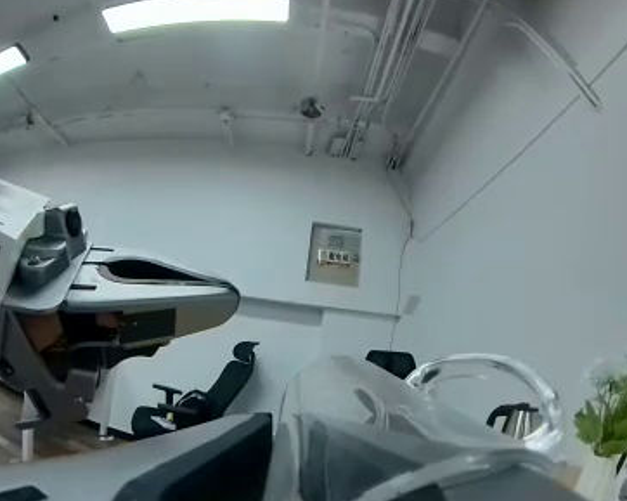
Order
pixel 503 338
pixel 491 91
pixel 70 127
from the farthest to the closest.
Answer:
pixel 70 127
pixel 491 91
pixel 503 338

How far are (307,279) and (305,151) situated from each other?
1.235 meters

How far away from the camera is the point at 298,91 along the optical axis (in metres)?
2.061

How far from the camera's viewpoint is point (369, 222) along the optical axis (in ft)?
7.649

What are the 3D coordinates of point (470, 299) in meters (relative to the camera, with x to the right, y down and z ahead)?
(0.908, 0.254, 1.406)

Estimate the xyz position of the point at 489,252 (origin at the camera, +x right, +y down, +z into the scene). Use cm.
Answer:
(94.3, -1.4, 130.8)

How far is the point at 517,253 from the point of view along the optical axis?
1.106m

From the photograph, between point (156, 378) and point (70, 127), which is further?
point (70, 127)

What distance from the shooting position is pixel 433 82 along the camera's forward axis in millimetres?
1794

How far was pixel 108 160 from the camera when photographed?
228.9 centimetres

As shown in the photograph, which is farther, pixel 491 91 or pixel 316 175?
pixel 316 175

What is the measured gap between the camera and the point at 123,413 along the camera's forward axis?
63.63 inches

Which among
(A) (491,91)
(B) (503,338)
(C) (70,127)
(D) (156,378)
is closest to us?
(B) (503,338)

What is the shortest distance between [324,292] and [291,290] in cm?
26.5

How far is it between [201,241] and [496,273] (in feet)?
6.854

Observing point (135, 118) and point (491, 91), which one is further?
point (135, 118)

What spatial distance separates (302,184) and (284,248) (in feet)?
2.100

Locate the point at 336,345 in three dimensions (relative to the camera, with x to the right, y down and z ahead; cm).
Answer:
(19.5, 74.1, 197.2)

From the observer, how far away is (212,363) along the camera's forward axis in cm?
187.6

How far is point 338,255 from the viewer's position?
2202 mm

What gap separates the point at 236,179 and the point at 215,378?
1763mm

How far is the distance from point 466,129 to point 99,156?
3.378 meters

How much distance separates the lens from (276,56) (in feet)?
5.913
